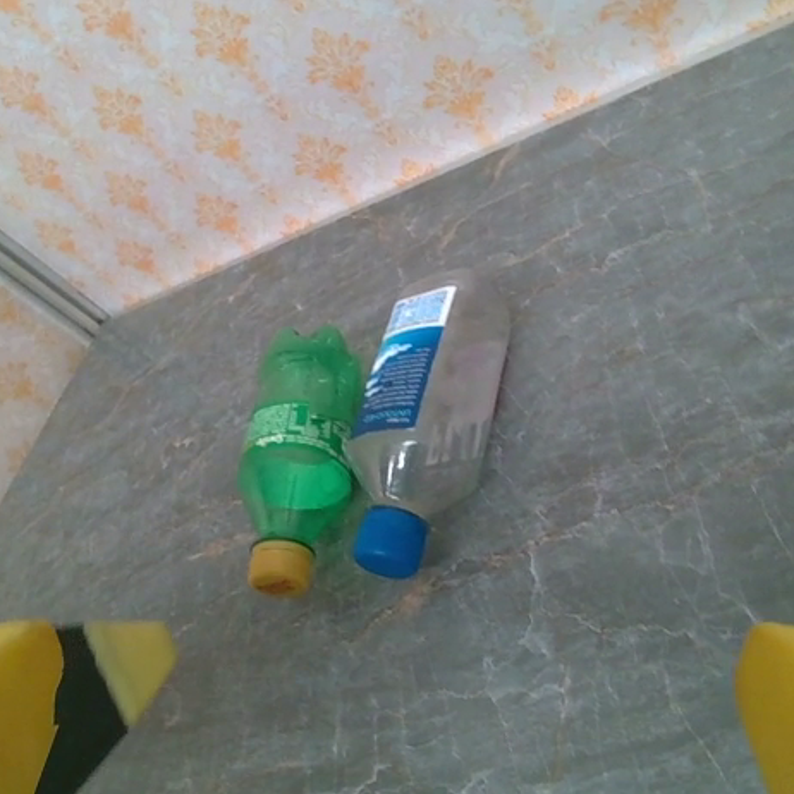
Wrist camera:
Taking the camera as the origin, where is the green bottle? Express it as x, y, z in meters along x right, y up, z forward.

-0.053, -0.034, 0.341

